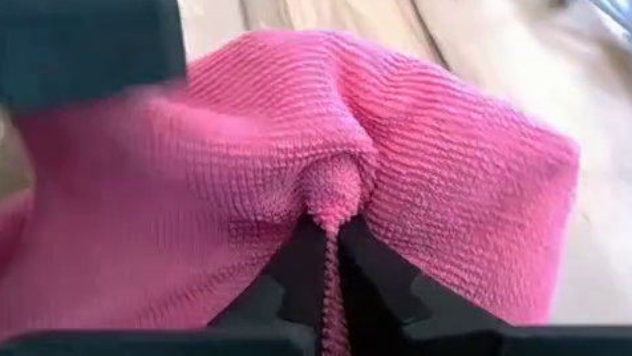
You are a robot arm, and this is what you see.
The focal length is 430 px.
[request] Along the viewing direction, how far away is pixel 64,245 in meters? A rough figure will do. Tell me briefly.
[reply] Roughly 0.10 meters.
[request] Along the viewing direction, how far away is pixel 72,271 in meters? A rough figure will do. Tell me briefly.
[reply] Roughly 0.10 meters.
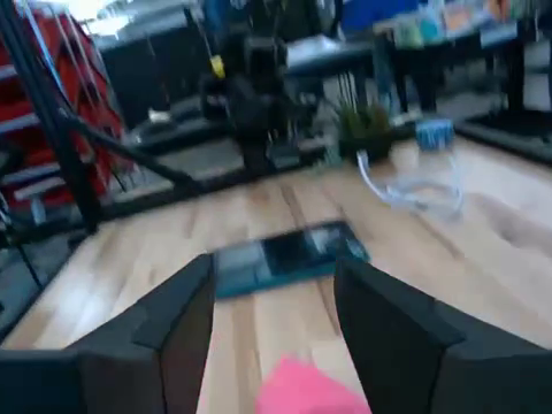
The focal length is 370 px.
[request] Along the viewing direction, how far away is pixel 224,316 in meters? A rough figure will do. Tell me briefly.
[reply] Roughly 0.37 meters.
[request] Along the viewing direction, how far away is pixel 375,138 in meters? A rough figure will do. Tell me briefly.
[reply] Roughly 0.67 meters.
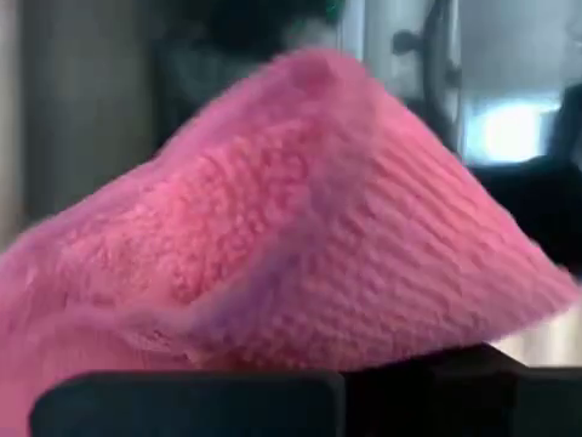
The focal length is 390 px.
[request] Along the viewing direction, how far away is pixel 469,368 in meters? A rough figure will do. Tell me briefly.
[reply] Roughly 0.05 meters.
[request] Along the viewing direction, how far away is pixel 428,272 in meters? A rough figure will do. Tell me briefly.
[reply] Roughly 0.08 meters.
